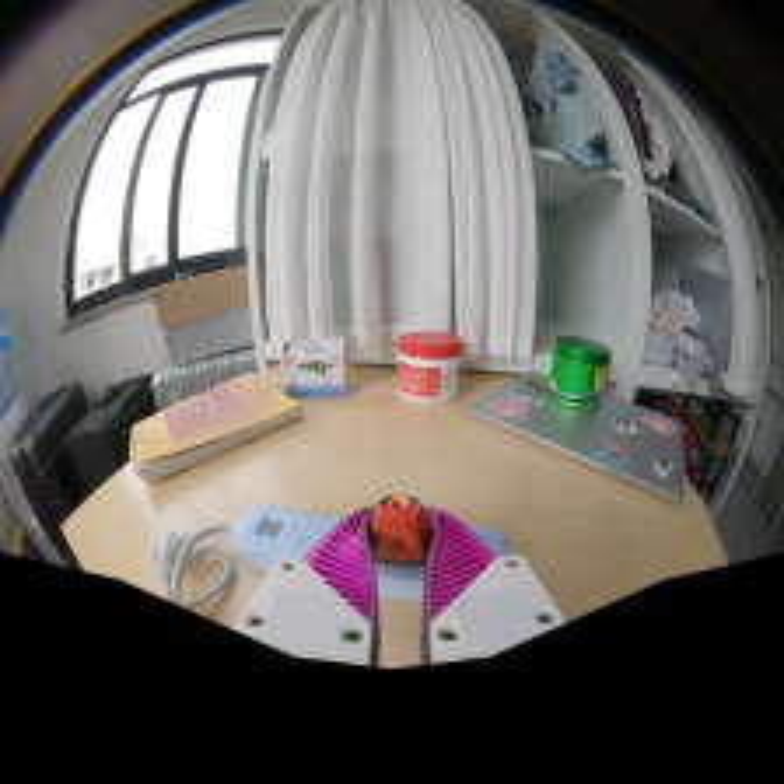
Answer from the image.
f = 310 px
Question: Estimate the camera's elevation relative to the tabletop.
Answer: 7.7 inches

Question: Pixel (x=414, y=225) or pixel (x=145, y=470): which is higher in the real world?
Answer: Pixel (x=414, y=225)

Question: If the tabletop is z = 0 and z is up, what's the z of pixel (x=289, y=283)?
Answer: 7.1 inches

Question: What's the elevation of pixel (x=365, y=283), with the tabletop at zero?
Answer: 6.7 inches

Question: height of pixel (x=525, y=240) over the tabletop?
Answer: 9.8 inches

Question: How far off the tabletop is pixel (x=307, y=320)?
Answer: 4.3 inches

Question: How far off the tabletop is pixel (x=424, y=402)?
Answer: 0.0 inches

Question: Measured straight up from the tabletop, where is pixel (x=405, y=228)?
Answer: 10.5 inches

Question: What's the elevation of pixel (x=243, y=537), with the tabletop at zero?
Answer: 1.3 inches

